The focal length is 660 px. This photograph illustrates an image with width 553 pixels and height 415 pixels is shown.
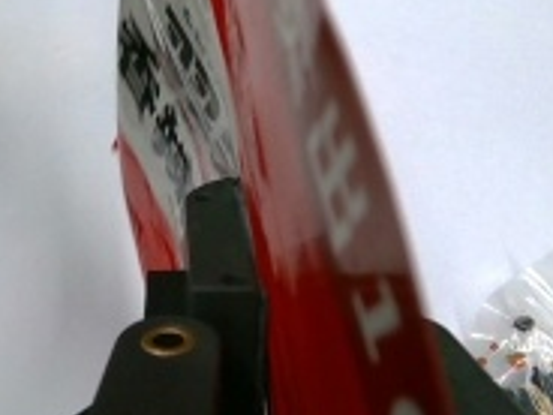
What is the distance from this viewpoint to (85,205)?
1.008 ft

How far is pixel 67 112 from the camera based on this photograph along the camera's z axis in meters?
0.34

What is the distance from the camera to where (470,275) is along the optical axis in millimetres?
308

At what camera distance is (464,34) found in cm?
41.9

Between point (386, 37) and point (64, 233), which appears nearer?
point (64, 233)

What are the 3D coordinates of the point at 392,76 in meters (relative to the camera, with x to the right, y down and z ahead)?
(0.066, -0.076, 0.388)

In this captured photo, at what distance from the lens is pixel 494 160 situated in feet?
1.16

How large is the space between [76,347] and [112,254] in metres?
0.05

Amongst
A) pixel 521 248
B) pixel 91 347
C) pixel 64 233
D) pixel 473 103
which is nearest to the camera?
pixel 91 347

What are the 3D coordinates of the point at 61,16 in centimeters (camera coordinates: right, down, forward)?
(-13.5, -12.0, 39.3)

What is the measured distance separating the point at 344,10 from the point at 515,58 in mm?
107

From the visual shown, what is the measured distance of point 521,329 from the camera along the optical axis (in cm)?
27.9

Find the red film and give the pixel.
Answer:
[278,127]

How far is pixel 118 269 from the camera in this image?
28.8 cm

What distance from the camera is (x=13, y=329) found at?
265 millimetres

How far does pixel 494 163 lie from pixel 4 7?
0.30 m

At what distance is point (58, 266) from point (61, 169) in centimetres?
5.7

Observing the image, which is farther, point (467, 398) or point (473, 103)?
point (473, 103)
